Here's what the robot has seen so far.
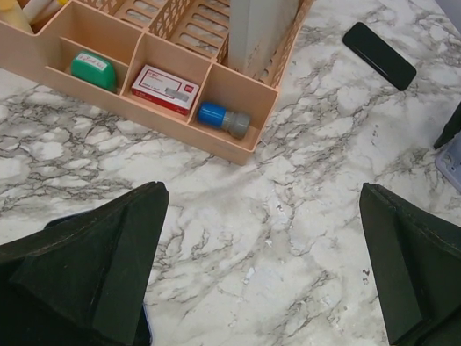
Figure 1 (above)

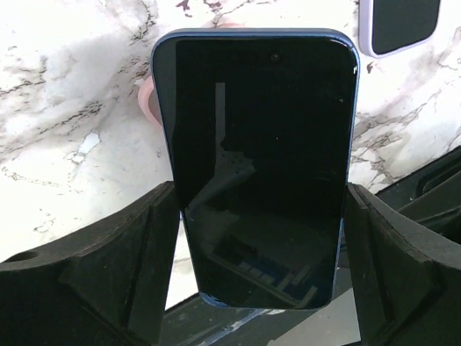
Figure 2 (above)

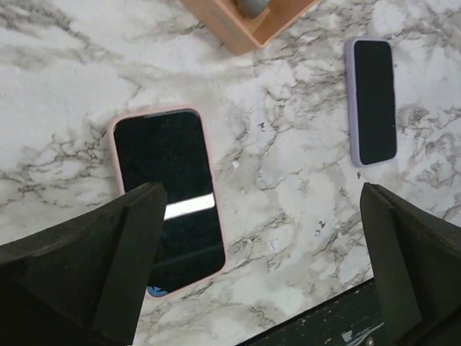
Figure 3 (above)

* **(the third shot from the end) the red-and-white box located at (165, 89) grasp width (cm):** 3.9
